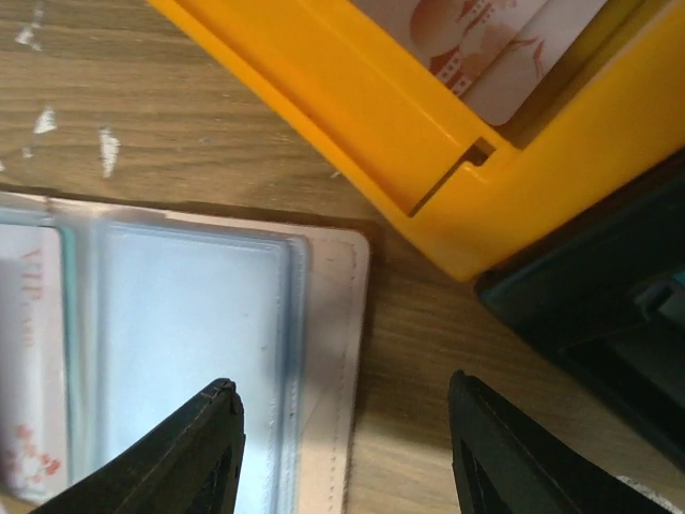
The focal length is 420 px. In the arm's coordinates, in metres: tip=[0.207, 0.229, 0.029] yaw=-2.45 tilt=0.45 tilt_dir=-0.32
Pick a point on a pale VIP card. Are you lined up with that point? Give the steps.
Pale VIP card: pixel (503, 88)
Spot straight below the gripper: (363, 374)
Error right in the image ≈ 0.035 m
Error up in the image ≈ 0.072 m
Image right, in the arm's axes = (cos(yaw), sin(yaw)) = (cos(-2.45), sin(-2.45)) = (-0.770, -0.638)
Image up, in the arm's axes = (-sin(yaw), cos(yaw)) = (0.638, -0.770)
Move = error right × image right + error up × image up = 0.035 × (-0.770, -0.638) + 0.072 × (0.638, -0.770) = (0.019, -0.078) m
Goal = tip + move = (0.207, 0.229) + (0.019, -0.078) = (0.226, 0.151) m
Distance to move = √(0.019² + (-0.078)²) = 0.080 m
Lined up (within 0.02 m)? 0.080 ≥ 0.02, so no
